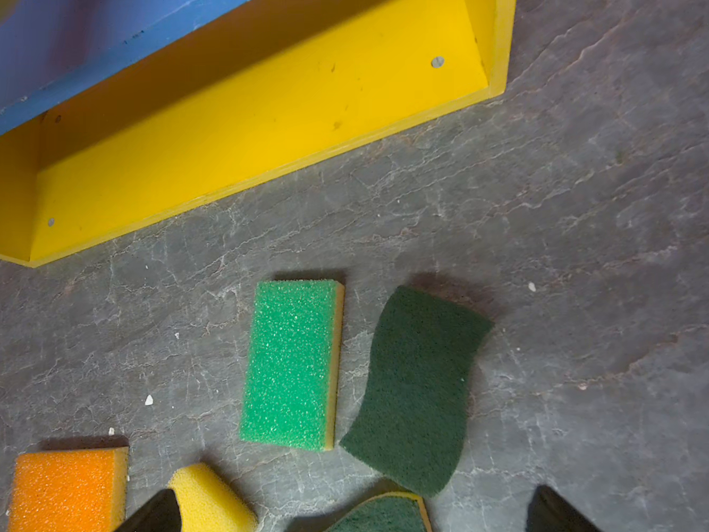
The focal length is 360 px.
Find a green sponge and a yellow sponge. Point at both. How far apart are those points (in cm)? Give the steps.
Green sponge: at (406, 437), depth ~ 22.2 cm
Yellow sponge: at (218, 523), depth ~ 25.0 cm
Offset across the image ~ 14.3 cm
Depth offset = 25.0 - 22.2 = 2.8 cm
Distance = sqrt(offset across the image**2 + depth offset**2) = sqrt(14.3**2 + 2.8**2) = 14.6 cm
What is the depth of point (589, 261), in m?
0.231
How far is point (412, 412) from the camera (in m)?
0.223
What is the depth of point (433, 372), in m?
0.224
